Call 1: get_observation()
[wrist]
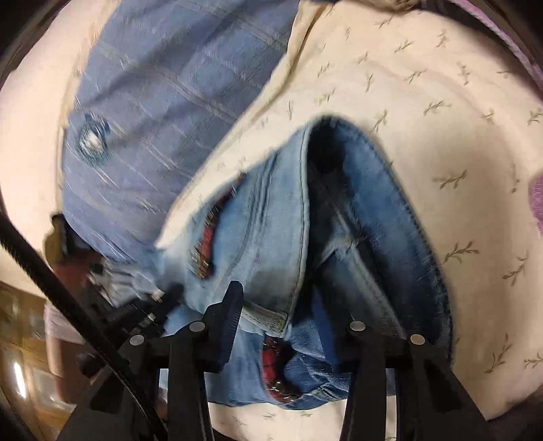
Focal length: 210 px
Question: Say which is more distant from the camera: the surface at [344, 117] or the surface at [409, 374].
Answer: The surface at [344, 117] is deeper.

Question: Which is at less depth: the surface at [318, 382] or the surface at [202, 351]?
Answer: It's the surface at [202, 351].

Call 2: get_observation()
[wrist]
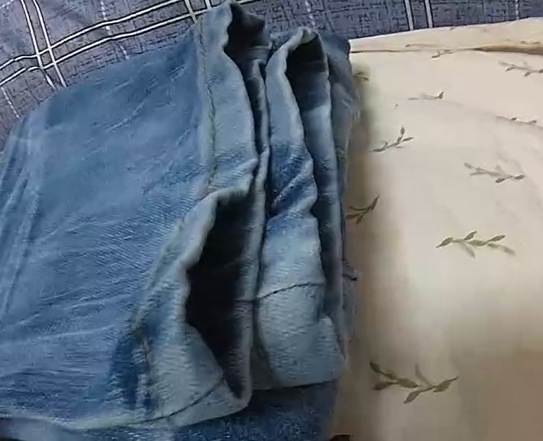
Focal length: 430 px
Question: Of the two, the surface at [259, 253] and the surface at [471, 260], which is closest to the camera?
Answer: The surface at [259, 253] sits closer.

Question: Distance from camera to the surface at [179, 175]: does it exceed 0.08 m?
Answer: Yes

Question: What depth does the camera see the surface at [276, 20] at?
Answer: It's about 0.307 m away.

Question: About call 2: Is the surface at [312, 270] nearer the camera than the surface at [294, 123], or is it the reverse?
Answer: That would be the surface at [312, 270].

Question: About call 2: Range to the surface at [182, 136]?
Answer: Estimated at 0.135 m.

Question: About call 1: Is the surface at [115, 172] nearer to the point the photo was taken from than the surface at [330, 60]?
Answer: No

